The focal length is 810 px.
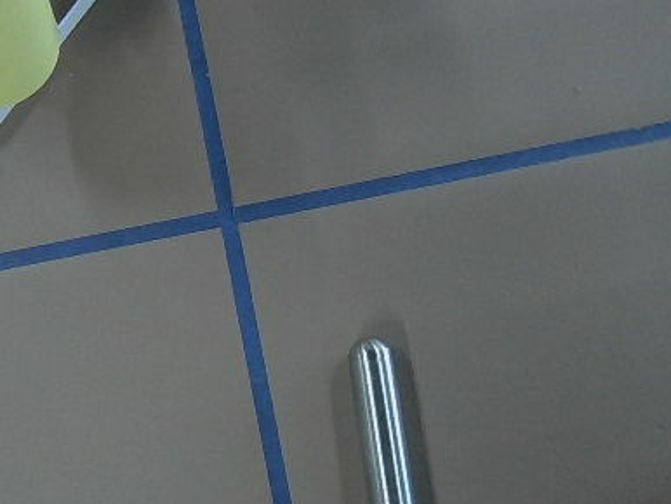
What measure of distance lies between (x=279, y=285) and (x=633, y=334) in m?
0.19

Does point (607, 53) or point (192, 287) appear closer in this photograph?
point (192, 287)

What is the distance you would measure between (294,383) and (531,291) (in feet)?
0.45

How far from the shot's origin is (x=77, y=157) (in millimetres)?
451

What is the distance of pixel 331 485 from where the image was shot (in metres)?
0.43

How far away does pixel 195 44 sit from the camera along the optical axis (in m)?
0.47

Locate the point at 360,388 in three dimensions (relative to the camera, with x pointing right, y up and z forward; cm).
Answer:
(1.3, -7.2, 42.8)

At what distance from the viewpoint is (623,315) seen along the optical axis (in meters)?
0.46

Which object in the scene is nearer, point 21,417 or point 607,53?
point 21,417

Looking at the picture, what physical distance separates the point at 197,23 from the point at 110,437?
240 mm

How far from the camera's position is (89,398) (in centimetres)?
43.0

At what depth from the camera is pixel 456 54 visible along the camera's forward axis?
1.553 feet

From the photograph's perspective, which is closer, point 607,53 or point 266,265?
point 266,265

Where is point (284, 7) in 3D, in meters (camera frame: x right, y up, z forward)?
(-0.030, 0.140, 0.472)

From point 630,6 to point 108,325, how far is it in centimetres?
34.4

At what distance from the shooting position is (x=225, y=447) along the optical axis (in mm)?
431

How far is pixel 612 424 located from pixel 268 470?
0.19m

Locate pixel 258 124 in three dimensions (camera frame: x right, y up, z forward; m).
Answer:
(-0.044, 0.072, 0.460)

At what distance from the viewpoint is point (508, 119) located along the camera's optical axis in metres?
0.47

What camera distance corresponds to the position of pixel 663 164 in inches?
18.51

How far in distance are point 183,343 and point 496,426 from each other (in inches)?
6.90
